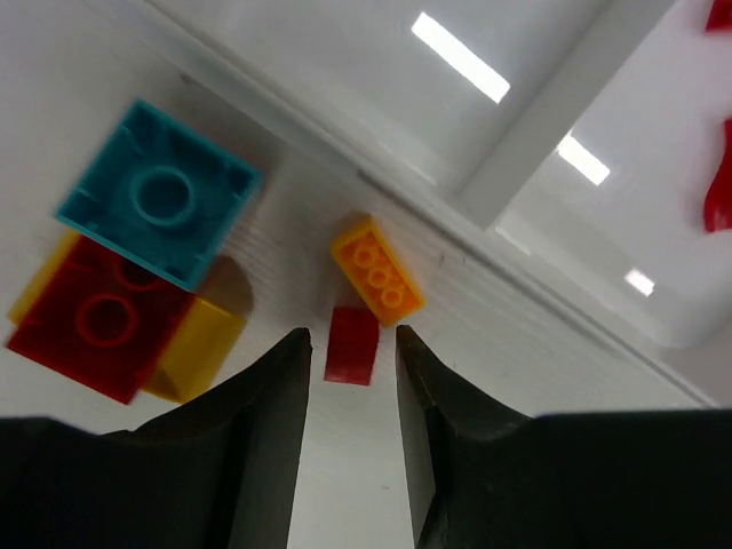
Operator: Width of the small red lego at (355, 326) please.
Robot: 1.6 cm
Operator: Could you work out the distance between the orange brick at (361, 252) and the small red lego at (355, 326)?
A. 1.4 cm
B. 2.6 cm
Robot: B
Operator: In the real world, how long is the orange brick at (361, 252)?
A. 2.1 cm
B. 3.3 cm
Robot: B
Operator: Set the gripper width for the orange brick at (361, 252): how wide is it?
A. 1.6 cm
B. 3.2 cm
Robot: A
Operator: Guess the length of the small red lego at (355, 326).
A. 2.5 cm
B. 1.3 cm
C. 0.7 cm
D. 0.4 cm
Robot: A
